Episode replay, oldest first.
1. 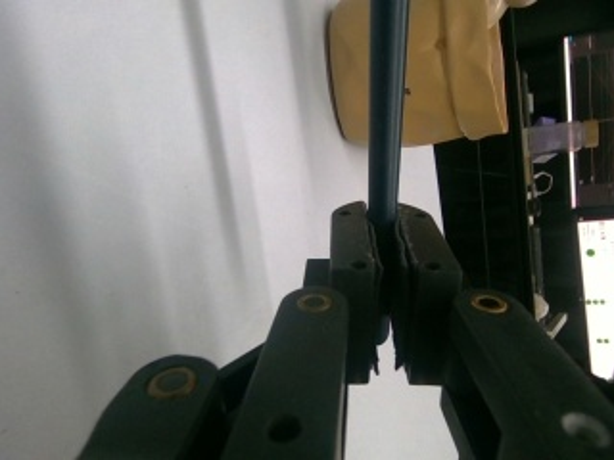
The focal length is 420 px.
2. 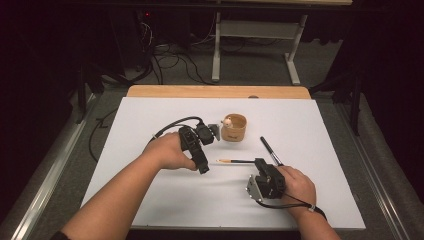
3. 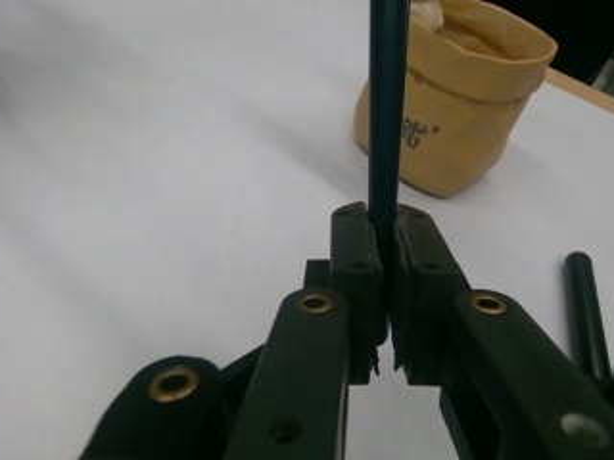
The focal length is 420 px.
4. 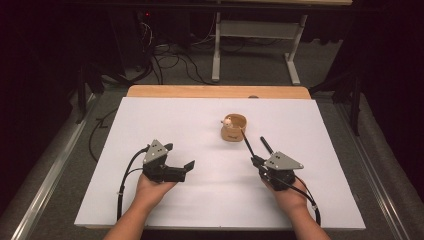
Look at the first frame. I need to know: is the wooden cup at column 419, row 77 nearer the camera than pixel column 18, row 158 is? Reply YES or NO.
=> NO
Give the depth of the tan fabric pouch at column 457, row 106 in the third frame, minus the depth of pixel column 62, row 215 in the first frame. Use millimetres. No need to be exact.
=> 84mm
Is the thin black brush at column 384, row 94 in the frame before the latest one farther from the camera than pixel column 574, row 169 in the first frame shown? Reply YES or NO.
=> NO
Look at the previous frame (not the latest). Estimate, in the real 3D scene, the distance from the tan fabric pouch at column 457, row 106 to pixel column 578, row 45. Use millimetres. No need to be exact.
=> 1564mm
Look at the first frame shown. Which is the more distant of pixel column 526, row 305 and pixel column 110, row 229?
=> Pixel column 526, row 305
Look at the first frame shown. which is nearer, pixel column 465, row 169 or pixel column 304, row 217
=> Pixel column 304, row 217
